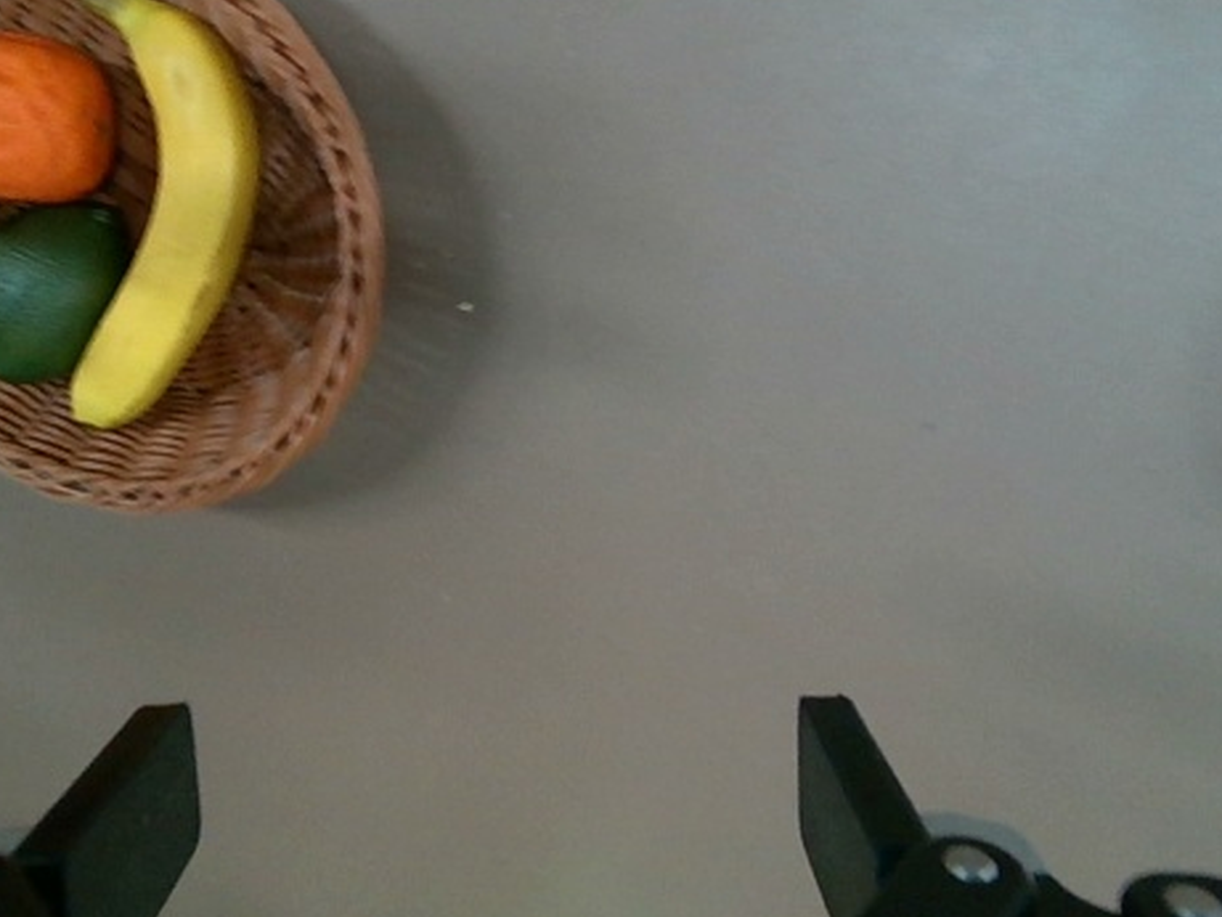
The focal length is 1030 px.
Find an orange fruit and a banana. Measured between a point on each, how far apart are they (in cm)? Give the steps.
Orange fruit: at (9, 104), depth ≈ 39.4 cm
Banana: at (173, 290), depth ≈ 42.7 cm
Offset across the image ≈ 8.7 cm
Depth offset = 42.7 − 39.4 = 3.3 cm
Distance = √(offset across the image² + depth offset²) = √(8.7² + 3.3²) = 9.3 cm
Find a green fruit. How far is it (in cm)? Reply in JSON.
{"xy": [33, 287], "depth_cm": 42.0}
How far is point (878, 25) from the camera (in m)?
0.415
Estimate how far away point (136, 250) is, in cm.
47.2
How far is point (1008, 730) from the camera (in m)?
0.487
